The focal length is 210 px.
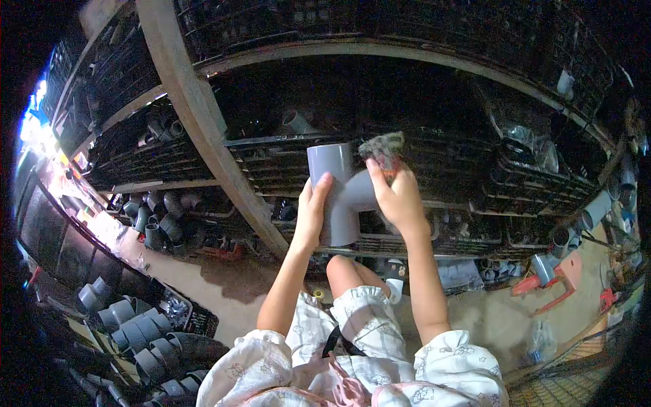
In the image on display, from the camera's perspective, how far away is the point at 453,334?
219 mm

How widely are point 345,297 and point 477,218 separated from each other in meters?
0.57

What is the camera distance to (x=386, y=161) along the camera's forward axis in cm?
25.7

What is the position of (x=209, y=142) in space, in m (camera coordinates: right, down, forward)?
(-0.312, -0.150, 0.431)

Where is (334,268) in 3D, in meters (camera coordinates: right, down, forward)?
(-0.003, 0.192, 0.602)

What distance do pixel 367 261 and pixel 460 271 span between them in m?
0.45

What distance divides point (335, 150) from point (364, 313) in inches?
15.38

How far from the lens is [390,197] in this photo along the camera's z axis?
0.857 ft

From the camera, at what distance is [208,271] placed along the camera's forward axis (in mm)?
1109

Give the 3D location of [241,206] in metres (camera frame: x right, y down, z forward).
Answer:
(-0.321, 0.010, 0.663)

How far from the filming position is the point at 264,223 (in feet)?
2.35

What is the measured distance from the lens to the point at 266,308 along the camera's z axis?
0.971ft

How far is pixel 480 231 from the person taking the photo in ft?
2.22

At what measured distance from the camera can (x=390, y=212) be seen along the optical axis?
264mm

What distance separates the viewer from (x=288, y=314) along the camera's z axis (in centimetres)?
31.4

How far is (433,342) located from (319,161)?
0.32 m
